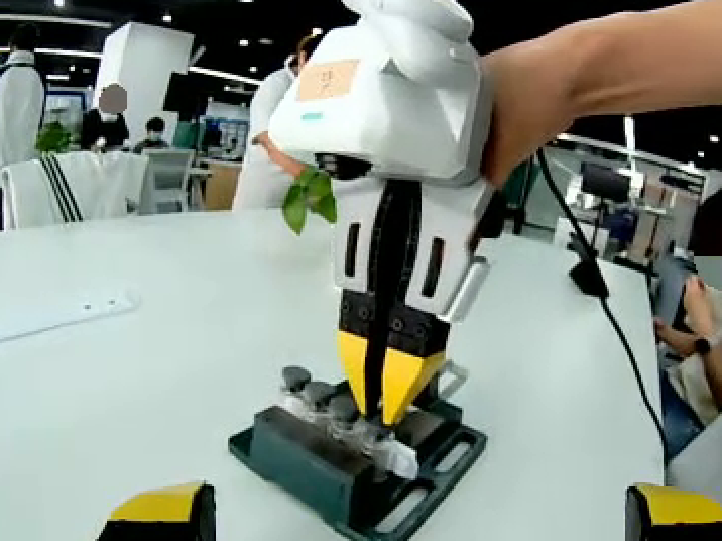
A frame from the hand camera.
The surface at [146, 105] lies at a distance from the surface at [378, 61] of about 573.6 centimeters.
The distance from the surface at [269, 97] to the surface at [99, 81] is 492.2 centimeters.
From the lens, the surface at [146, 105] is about 469.1 centimeters away.
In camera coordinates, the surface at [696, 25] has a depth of 13.4 centimeters.
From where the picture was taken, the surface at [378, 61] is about 12.7 centimeters away.
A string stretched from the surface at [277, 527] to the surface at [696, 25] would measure 35.0 centimeters.
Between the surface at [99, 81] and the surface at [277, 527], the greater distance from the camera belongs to the surface at [99, 81].
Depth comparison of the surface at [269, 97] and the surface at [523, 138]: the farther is the surface at [269, 97].
